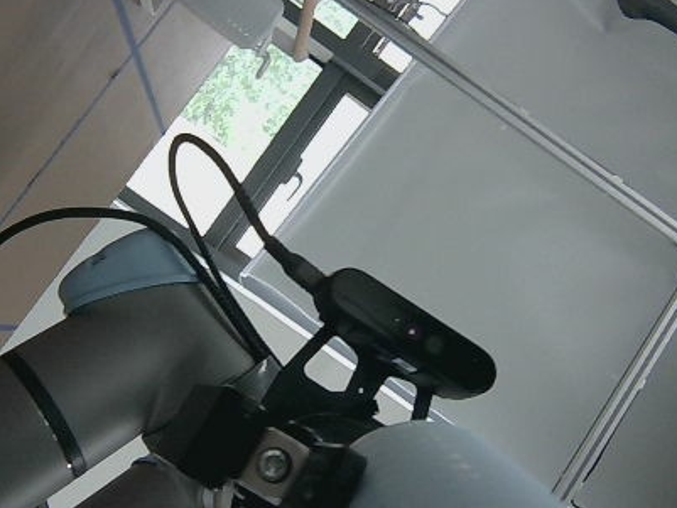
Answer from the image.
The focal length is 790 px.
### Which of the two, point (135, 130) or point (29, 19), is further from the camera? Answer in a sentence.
The more distant is point (135, 130).

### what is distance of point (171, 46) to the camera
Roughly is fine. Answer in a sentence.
It's 1.08 meters away.

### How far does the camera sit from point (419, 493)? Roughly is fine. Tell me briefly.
0.22 meters or so.

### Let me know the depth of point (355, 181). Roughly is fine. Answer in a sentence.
That's 2.10 meters.

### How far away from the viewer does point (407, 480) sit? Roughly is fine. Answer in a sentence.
I'd say 0.23 meters.

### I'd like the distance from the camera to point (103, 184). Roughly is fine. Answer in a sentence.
It's roughly 1.18 meters from the lens.

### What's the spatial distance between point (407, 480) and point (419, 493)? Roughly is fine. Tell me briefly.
roughly 0.01 meters

